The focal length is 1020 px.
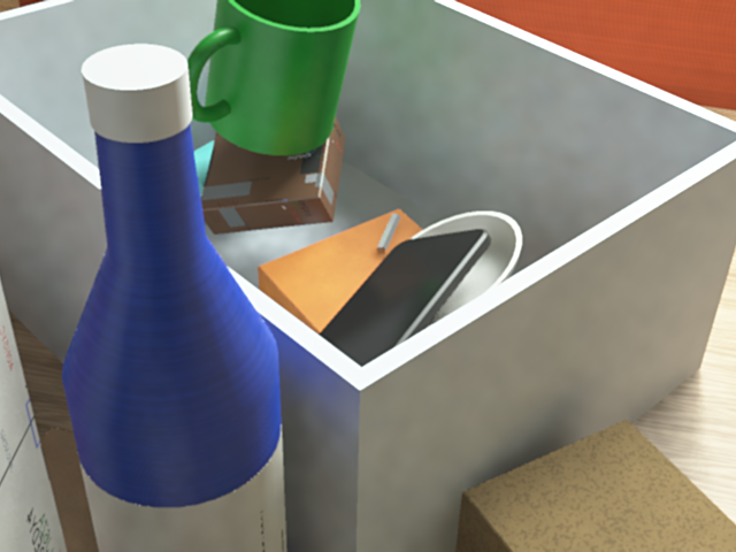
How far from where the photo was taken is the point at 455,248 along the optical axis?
0.581m

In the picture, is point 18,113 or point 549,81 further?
point 549,81

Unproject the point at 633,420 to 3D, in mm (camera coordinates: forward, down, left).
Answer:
(608, 87, -159)

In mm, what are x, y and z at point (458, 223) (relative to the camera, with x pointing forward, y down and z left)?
(630, -32, -56)

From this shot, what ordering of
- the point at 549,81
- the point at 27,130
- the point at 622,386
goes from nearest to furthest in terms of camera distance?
the point at 27,130 → the point at 622,386 → the point at 549,81

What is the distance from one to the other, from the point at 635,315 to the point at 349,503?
19.8cm

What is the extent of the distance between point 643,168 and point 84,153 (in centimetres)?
38.5

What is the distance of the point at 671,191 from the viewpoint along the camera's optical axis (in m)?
0.501

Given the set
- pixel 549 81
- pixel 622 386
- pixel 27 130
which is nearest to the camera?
pixel 27 130

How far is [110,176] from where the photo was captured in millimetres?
311

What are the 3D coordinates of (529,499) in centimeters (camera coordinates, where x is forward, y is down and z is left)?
(48.1, 10.6, -7.7)

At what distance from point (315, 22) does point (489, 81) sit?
12.1cm

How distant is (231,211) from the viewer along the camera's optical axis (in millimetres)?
667

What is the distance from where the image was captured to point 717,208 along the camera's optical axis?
0.545 metres

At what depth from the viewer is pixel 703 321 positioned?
613 millimetres

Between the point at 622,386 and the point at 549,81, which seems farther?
the point at 549,81

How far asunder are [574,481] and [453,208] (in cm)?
30.9

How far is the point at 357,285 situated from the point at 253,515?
0.259 meters

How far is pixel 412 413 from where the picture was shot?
0.419m

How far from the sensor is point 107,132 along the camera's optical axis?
30.1cm

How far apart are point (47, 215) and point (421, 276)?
20.6cm

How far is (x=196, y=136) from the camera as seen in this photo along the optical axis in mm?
791
